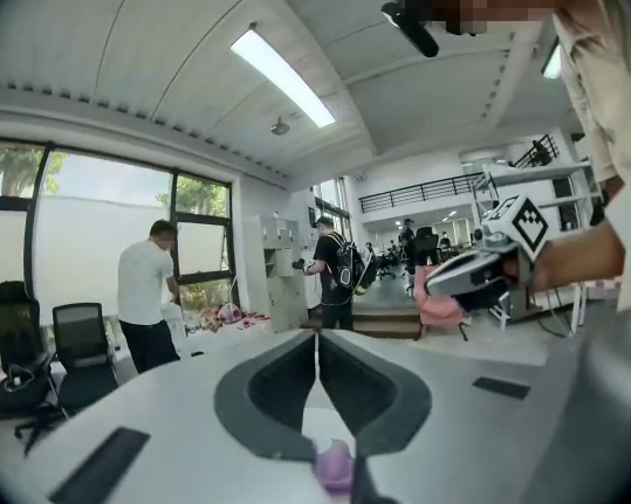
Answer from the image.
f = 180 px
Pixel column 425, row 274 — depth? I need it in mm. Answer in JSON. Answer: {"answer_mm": 2287}
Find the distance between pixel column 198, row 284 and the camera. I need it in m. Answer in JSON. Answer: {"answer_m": 2.210}
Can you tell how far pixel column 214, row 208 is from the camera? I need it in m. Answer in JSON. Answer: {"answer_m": 2.573}
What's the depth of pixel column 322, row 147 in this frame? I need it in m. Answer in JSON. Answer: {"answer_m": 2.622}
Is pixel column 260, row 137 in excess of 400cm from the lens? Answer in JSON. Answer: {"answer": false}
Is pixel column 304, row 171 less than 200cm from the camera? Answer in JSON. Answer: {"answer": false}
